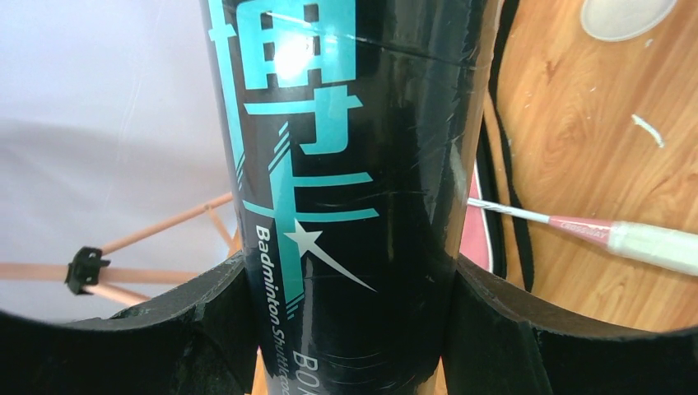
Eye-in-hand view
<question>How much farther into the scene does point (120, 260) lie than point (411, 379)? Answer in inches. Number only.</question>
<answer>21.9</answer>
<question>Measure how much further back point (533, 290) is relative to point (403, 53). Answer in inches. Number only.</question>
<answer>9.4</answer>
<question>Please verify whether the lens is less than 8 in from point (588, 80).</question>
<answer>No</answer>
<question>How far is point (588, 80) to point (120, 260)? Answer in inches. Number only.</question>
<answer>30.1</answer>
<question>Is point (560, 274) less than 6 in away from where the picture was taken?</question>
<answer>No</answer>
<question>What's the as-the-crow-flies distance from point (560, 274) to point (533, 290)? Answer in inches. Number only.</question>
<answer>1.0</answer>
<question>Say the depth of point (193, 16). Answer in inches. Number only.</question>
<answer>23.3</answer>
